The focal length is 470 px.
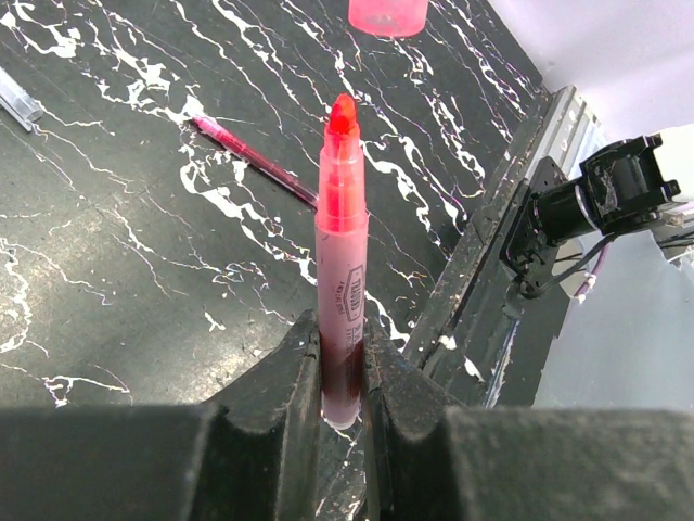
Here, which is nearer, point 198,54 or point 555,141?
point 198,54

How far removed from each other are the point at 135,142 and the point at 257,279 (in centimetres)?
11.8

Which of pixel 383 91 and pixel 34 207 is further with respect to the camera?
pixel 383 91

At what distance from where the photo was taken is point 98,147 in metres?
0.285

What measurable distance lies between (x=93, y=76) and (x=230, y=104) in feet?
0.300

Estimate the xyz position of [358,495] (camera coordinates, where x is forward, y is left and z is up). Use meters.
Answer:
(0.322, -0.008, -0.163)

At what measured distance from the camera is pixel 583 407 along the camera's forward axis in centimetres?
50.6

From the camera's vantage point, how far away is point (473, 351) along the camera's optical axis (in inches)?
16.95

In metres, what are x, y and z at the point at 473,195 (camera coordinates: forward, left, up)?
(0.495, -0.134, 0.068)

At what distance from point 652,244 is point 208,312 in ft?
2.382

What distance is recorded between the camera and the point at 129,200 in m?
0.287

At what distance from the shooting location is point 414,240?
42.5cm

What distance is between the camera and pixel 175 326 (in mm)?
282

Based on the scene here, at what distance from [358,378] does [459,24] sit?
579 mm

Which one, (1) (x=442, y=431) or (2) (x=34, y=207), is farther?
(2) (x=34, y=207)

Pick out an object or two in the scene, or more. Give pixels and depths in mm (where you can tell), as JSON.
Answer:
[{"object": "pink translucent pen cap", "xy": [387, 14]}, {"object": "slim dark magenta pen", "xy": [256, 163], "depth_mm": 343}, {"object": "clear plastic cap", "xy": [1, 89]}, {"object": "translucent pink marker pen", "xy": [342, 262], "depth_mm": 99}]

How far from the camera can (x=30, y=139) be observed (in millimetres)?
265

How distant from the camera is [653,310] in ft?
2.207
